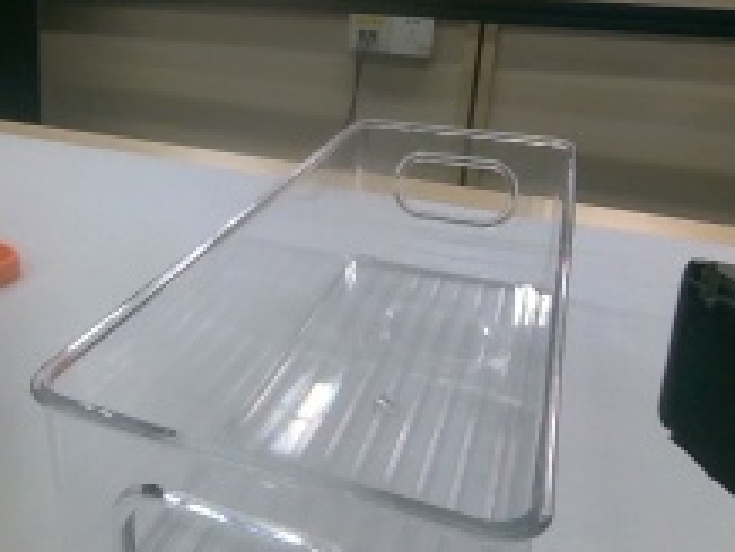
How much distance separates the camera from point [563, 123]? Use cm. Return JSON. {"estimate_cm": 152.7}
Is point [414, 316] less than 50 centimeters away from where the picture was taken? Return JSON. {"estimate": true}
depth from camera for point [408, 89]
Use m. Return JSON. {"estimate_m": 1.549}
